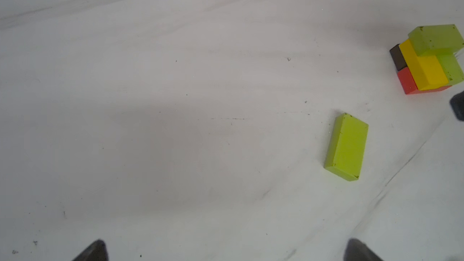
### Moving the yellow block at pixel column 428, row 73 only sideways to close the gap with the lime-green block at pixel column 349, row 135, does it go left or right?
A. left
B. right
A.

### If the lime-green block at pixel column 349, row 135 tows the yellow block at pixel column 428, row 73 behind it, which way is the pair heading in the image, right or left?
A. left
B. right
A.

